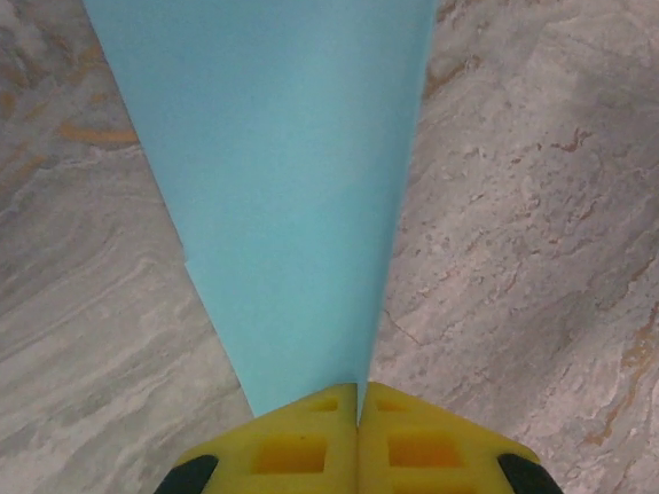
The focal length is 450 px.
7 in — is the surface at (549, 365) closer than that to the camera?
Yes.
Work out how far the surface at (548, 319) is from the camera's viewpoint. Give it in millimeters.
128 mm.
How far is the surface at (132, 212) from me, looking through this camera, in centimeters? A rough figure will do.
10 cm.
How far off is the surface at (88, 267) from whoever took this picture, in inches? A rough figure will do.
4 in.
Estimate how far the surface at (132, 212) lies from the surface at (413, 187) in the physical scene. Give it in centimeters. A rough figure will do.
7 cm.
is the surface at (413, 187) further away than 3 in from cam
Yes.
